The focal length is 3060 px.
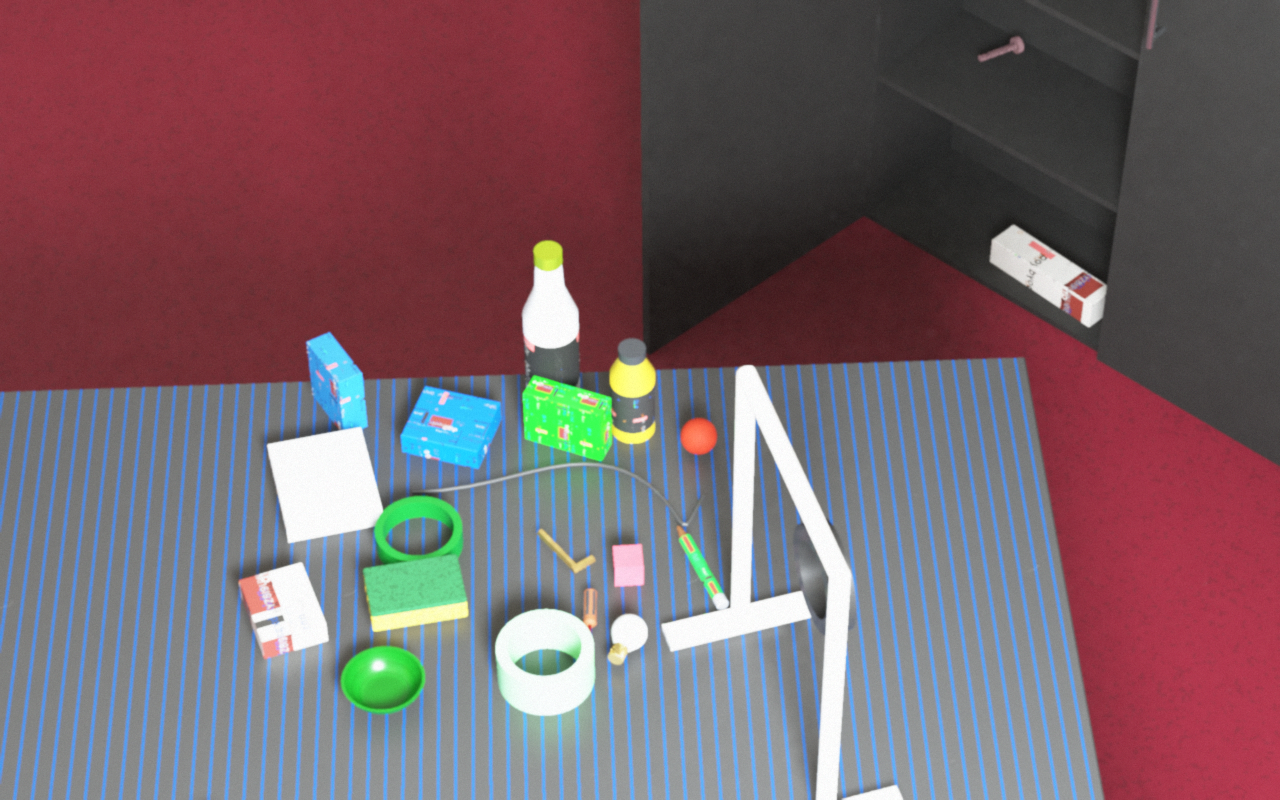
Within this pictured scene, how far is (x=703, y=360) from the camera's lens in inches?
170.83

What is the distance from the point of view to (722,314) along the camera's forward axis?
4404mm

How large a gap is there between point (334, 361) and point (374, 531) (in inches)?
7.81

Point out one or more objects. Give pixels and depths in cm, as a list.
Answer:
- bottle [551, 322]: 329.0 cm
- marker [702, 569]: 322.5 cm

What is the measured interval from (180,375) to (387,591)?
4.022 feet

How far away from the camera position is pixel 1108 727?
3880 mm

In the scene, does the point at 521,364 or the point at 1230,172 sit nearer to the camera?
the point at 1230,172

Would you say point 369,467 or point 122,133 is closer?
point 369,467

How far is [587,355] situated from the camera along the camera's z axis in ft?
14.26

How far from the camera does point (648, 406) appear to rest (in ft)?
10.95

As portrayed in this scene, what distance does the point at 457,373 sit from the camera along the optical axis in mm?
4325

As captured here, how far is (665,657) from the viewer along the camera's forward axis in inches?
124.40

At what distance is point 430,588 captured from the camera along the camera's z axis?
3.19m

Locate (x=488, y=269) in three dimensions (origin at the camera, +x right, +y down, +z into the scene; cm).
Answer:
(-22.2, -19.1, 447.2)

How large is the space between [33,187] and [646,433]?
1.58 m

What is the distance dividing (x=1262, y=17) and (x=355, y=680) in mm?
1437

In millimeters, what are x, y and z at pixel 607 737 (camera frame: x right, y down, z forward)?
(-33, 341, 3088)

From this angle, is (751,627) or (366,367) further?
(366,367)
